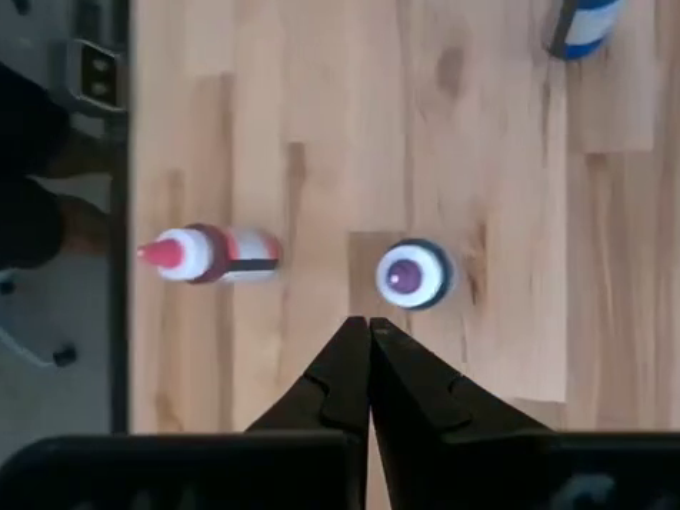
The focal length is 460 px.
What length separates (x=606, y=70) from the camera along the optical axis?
265 mm

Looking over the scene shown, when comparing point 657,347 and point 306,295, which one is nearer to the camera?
point 657,347

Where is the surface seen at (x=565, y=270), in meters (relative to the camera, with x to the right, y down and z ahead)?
(0.127, 0.009, 0.264)

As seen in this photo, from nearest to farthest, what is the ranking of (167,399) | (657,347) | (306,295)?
(657,347), (306,295), (167,399)

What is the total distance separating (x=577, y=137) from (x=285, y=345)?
0.23 m

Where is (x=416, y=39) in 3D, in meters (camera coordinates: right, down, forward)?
(0.049, -0.139, 0.298)

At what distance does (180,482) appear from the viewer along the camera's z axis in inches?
1.36

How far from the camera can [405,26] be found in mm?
300

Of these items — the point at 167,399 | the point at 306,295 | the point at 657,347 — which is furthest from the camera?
the point at 167,399

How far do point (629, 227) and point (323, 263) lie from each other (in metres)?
0.18

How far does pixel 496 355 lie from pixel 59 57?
13.97 inches

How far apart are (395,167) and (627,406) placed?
0.623 ft

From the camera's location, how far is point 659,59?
10.11 inches

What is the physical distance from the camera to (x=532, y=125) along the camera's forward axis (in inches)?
10.88

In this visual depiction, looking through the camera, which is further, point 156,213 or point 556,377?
point 156,213

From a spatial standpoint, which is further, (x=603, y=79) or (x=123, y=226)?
(x=123, y=226)

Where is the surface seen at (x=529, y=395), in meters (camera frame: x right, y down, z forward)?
(0.108, 0.080, 0.267)

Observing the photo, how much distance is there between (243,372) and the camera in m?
0.33

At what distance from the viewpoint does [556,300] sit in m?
0.27

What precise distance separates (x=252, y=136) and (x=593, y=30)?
21.7 cm

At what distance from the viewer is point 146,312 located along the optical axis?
36.0 cm

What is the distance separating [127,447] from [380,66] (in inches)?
12.10

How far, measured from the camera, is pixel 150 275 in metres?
0.36
